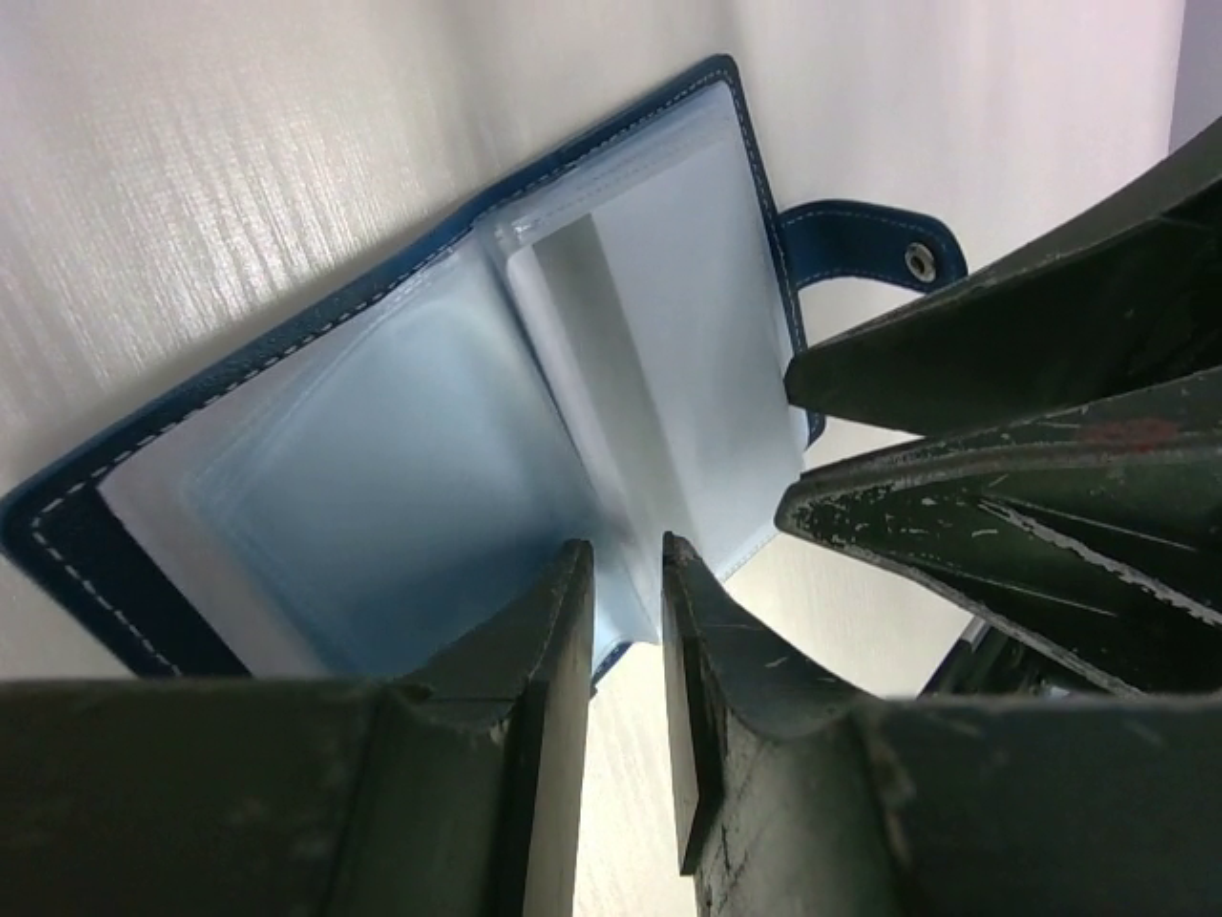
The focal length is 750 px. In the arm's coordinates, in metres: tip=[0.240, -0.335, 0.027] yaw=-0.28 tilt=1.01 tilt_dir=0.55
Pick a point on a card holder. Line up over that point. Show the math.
Card holder: at (554, 373)
Where the gripper would land: (586, 544)
Offset right in the picture ≈ -0.013 m
Offset up in the picture ≈ 0.036 m
Picture right, in the arm's axes = (cos(yaw), sin(yaw)) = (cos(-0.28), sin(-0.28)) = (0.961, -0.276)
Picture up, in the arm's axes = (-sin(yaw), cos(yaw)) = (0.276, 0.961)
Move = offset right · picture right + offset up · picture up = -0.013 · (0.961, -0.276) + 0.036 · (0.276, 0.961) = (-0.003, 0.038) m
New position = tip + move = (0.240, -0.335) + (-0.003, 0.038) = (0.237, -0.297) m
Distance to move = √((-0.003)² + 0.038²) = 0.038 m
Lined up before moving (within 0.02 m)? 0.038 ≥ 0.02, so no
